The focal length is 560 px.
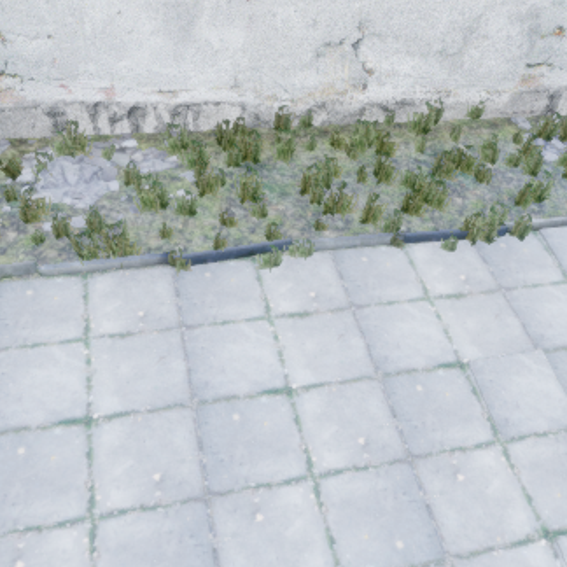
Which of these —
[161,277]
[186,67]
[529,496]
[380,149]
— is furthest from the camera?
[380,149]

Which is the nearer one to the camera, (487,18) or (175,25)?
(175,25)

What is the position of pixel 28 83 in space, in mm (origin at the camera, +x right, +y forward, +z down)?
(-3339, 7926, -2573)

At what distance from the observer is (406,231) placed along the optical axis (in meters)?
7.70

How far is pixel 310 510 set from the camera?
16.1 feet

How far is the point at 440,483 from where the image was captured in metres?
5.16

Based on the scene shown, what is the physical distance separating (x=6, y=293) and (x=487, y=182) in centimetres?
671

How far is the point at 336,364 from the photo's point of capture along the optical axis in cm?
606

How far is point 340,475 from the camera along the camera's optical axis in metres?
5.15

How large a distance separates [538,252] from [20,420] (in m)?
6.64

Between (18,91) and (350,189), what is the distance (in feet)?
15.3

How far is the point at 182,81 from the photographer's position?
27.4ft

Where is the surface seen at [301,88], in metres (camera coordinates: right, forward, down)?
(0.30, 8.80, -2.84)

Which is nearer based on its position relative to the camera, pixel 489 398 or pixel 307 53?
pixel 489 398

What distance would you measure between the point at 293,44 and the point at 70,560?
23.1ft

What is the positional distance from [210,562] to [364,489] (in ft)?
5.10

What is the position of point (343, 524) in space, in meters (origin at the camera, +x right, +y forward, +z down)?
(0.55, 4.82, 2.19)

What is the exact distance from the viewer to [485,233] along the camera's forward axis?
7.59 m

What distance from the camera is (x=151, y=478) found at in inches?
197

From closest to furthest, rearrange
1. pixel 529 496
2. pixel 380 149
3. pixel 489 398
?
1. pixel 529 496
2. pixel 489 398
3. pixel 380 149

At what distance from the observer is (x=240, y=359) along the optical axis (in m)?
6.02

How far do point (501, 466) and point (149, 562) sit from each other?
136 inches

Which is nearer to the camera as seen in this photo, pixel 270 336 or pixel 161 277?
pixel 270 336
